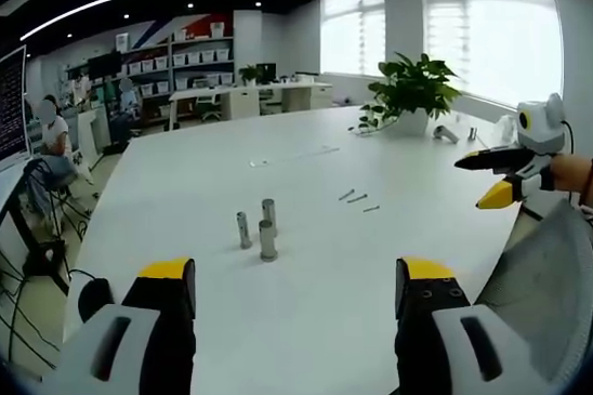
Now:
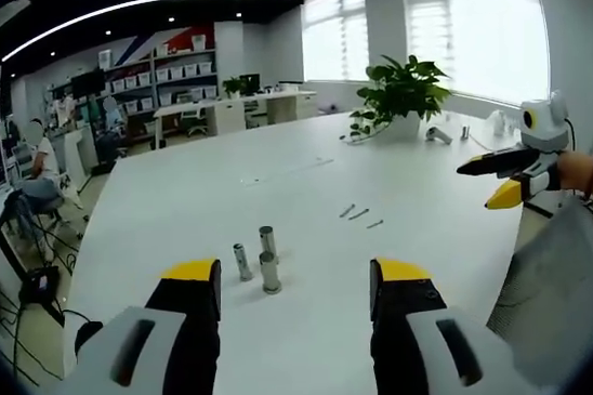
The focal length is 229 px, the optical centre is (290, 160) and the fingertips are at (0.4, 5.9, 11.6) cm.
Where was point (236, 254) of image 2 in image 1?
[239, 221]
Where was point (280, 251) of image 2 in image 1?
[279, 226]
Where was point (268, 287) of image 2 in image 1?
[265, 255]
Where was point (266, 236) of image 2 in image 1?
[268, 207]
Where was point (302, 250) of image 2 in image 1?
[301, 226]
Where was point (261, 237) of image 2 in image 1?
[263, 209]
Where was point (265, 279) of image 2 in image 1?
[263, 248]
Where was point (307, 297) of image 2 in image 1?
[301, 267]
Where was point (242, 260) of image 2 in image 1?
[244, 227]
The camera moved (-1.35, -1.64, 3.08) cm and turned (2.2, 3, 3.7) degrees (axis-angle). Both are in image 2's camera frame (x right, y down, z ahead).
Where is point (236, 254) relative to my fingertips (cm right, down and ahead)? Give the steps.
Match in image 1: (239, 221)
Lens distortion: too large to triangulate
Estimated depth: about 27.7 cm
Right of the camera: about -7.1 cm
Down from the camera: about 12.3 cm
From the fingertips = (right, down, depth) - fingertips = (-7.1, 12.3, 27.7) - (0.4, 5.9, 11.6) = (-7.5, 6.4, 16.1) cm
Would the fingertips close on that exact spot? no
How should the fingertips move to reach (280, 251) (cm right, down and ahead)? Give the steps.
Match in image 1: (279, 226)
Lens distortion: too large to triangulate
Estimated depth: about 35.0 cm
Right of the camera: about -1.6 cm
Down from the camera: about 14.7 cm
From the fingertips = (right, down, depth) - fingertips = (-1.6, 14.7, 35.0) - (0.4, 5.9, 11.6) = (-2.0, 8.8, 23.4) cm
Would the fingertips close on that exact spot? no
